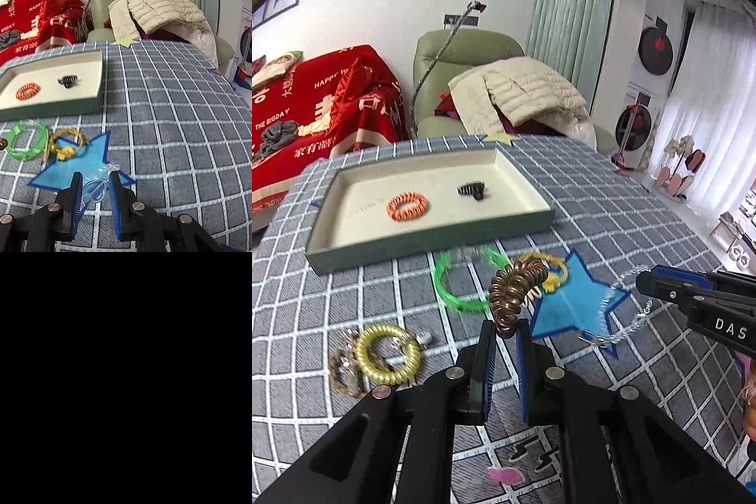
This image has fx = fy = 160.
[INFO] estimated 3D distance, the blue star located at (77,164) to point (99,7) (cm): 128.2
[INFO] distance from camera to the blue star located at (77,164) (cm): 18.9
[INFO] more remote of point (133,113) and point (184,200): point (133,113)
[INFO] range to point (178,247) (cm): 5.4
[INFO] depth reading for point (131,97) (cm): 28.1
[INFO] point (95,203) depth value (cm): 15.8
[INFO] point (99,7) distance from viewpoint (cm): 99.4
